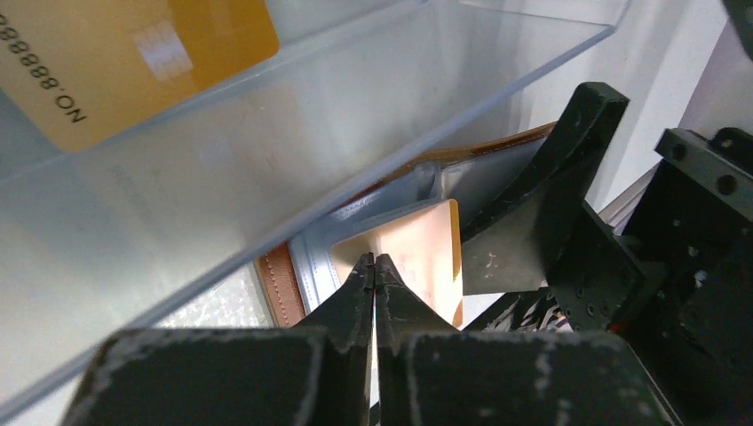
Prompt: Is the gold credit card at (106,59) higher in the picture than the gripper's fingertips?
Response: yes

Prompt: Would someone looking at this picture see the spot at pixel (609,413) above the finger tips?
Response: no

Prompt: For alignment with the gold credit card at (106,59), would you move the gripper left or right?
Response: left

